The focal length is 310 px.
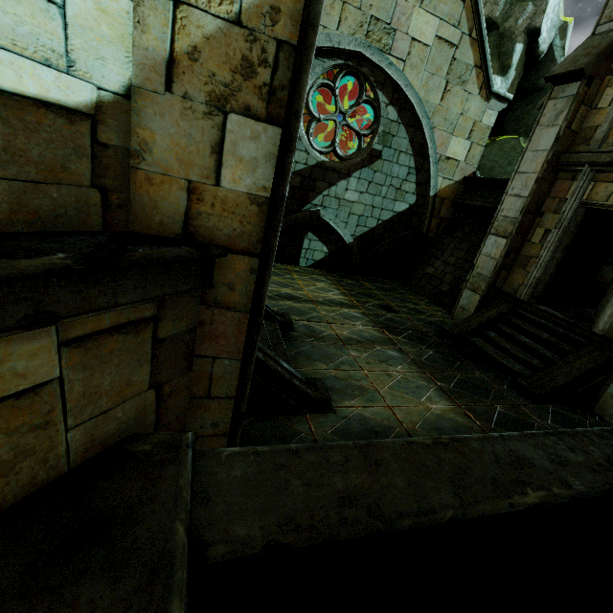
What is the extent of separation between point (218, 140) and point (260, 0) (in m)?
0.72

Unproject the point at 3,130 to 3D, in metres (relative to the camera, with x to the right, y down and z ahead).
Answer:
(-1.28, -0.74, 1.29)

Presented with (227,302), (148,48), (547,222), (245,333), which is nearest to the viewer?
(148,48)

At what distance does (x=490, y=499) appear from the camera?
2.37 metres

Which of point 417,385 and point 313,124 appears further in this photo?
point 313,124

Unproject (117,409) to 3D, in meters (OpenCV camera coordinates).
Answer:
(-1.19, 0.65, 1.93)

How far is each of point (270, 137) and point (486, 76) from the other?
41.3 feet

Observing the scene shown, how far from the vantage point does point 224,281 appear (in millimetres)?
2213

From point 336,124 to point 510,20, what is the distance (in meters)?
11.5

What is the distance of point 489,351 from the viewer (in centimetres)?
738

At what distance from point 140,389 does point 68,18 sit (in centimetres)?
194

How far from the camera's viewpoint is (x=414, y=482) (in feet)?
7.71

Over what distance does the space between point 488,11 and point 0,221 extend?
20.2 m

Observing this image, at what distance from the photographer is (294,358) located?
17.8 ft

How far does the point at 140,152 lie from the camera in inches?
69.6

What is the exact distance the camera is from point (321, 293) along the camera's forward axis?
9.09 m

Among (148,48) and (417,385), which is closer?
(148,48)

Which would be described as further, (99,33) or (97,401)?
(97,401)

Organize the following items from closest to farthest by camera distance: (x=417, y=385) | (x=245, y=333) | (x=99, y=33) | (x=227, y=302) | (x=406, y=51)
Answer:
(x=99, y=33) < (x=227, y=302) < (x=245, y=333) < (x=417, y=385) < (x=406, y=51)

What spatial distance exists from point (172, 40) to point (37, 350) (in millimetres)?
1693

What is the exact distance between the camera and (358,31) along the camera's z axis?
8945 millimetres

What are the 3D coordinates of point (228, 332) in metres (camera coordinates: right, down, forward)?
(-0.61, 0.21, 2.39)

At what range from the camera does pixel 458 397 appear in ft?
18.0
